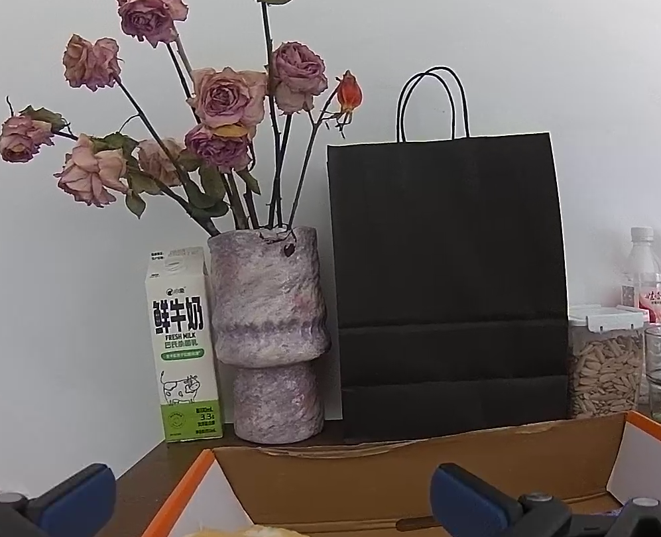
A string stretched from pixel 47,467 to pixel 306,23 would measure 82.2cm.
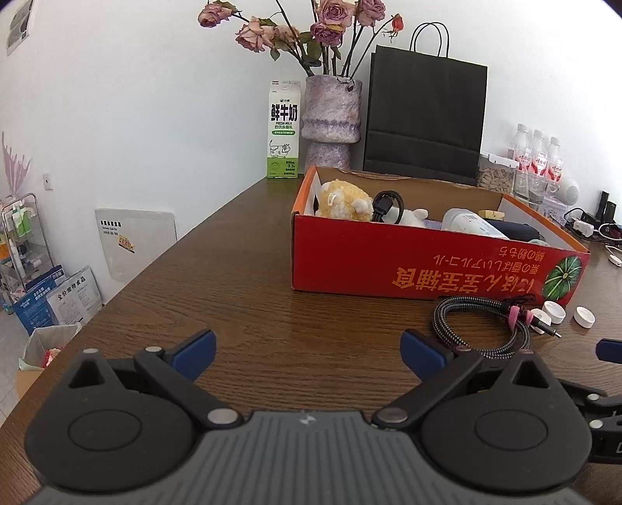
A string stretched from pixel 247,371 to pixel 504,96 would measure 82.7cm.
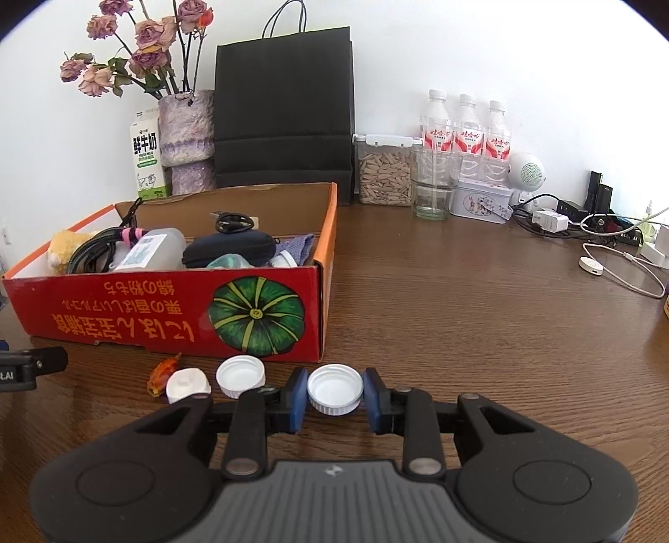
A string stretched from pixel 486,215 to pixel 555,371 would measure 37.2cm.
